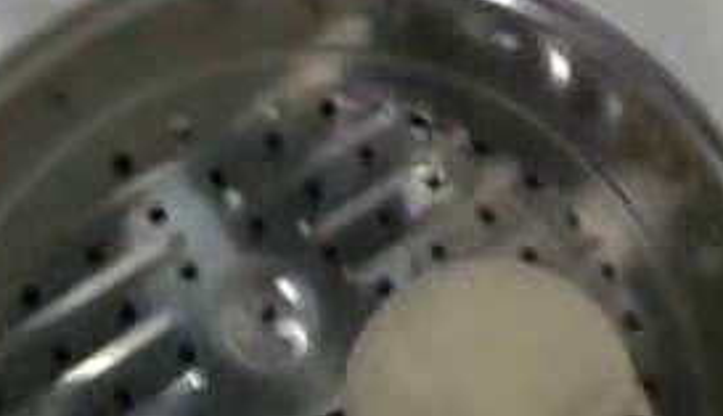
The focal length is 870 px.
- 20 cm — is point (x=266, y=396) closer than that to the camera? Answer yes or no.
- No.
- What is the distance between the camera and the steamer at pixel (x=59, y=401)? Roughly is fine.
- 29 cm.
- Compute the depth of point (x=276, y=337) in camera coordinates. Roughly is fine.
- 31 cm.
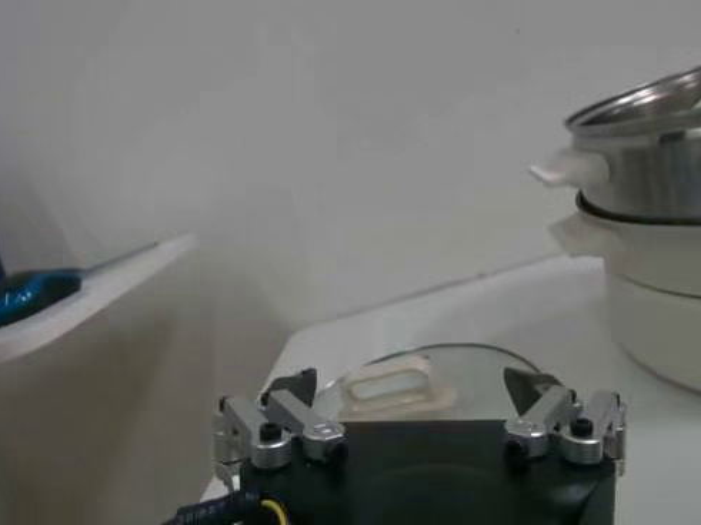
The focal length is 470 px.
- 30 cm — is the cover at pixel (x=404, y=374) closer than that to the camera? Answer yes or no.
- No.
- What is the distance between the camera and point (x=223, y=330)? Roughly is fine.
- 81 cm.
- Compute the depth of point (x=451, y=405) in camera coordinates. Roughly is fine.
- 44 cm.
